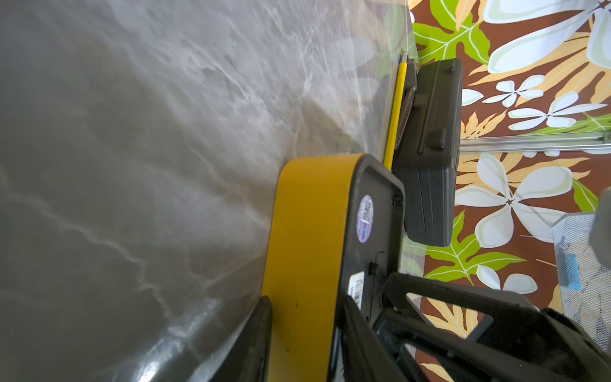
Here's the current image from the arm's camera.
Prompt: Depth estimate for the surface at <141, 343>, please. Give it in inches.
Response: ~2.6in

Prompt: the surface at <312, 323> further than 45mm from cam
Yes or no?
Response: yes

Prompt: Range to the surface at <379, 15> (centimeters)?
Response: ~21.1cm

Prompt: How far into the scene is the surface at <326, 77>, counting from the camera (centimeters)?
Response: ~14.1cm

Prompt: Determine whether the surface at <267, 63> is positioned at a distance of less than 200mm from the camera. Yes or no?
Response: yes

